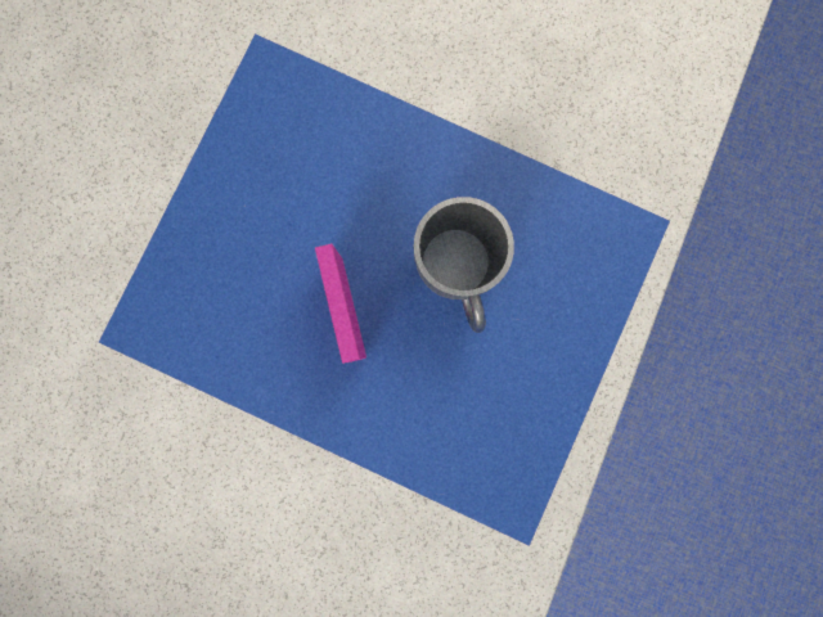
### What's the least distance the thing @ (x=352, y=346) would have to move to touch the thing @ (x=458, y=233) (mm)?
63 mm

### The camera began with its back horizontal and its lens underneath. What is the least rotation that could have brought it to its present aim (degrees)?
5°

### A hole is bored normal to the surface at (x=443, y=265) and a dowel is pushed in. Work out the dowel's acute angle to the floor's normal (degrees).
0°

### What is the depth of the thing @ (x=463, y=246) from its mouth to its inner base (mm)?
78 mm

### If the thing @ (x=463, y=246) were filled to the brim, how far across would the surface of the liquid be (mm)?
71 mm

